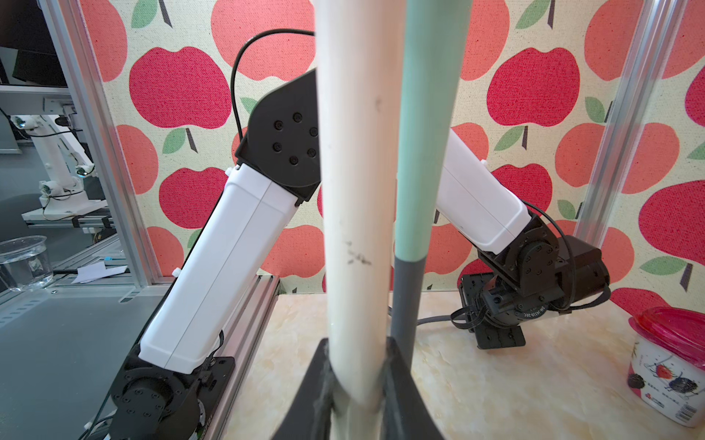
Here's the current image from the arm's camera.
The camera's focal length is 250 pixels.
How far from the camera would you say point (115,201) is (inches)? 19.8
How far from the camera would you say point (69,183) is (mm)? 897
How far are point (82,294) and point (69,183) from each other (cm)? 63.1
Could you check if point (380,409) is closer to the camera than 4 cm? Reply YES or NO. NO.
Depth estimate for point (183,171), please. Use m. 0.516
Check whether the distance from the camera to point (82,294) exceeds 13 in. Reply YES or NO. YES.
